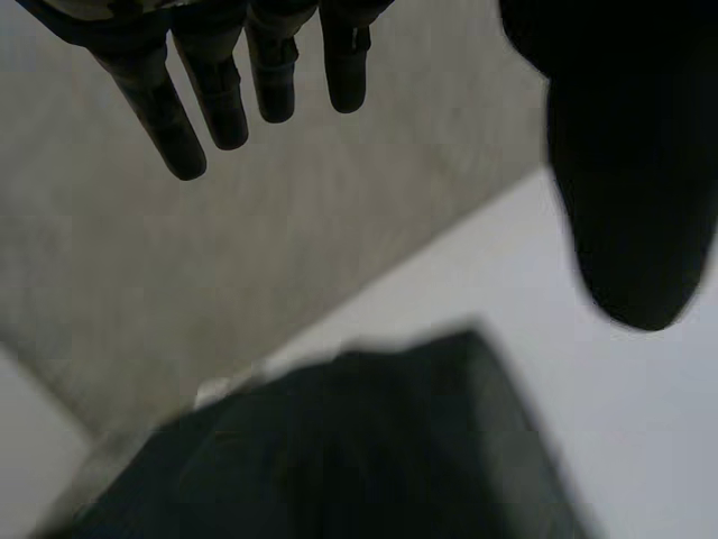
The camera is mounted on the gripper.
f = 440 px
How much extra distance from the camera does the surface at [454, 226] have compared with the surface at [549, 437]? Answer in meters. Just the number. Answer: 0.415
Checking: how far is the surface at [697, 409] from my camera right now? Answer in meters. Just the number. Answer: 0.238
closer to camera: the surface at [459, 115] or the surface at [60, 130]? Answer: surface at [60, 130]
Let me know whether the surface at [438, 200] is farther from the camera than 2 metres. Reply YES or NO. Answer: NO
